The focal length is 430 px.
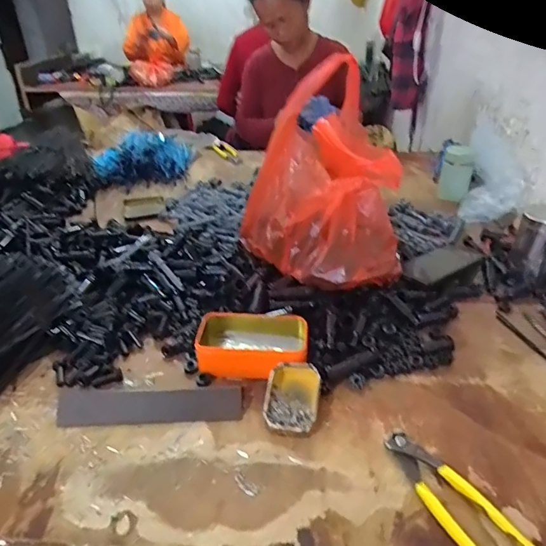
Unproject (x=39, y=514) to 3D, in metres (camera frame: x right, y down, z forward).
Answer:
(-0.230, 0.238, 0.428)

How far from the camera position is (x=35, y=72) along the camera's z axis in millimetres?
2321

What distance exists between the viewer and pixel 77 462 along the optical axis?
0.47m

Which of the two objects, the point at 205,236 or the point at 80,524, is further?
the point at 205,236

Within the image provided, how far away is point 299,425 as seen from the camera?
0.49 meters

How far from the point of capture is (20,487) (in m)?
0.45

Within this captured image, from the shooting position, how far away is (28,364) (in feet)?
1.90

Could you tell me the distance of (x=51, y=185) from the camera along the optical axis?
108.2 cm

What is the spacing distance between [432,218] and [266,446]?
59.3cm

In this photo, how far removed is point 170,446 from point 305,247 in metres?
0.33

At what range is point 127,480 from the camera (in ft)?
1.51

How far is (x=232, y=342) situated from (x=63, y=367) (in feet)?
0.75

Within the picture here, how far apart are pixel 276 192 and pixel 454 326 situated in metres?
0.33

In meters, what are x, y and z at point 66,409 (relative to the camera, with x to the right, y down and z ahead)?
(-0.254, 0.168, 0.533)

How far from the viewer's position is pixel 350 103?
1.961 feet

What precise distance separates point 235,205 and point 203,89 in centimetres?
160.6

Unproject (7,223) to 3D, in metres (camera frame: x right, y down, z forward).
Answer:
(-0.528, -0.098, 0.865)

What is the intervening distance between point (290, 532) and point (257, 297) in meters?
0.30

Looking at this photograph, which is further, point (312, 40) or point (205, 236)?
point (312, 40)

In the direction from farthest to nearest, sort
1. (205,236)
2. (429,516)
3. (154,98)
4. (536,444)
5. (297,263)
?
(154,98)
(205,236)
(297,263)
(536,444)
(429,516)

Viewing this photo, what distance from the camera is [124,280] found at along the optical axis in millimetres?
713

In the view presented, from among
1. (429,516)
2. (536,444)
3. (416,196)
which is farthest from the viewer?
(416,196)

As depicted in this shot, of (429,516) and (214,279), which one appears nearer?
(429,516)
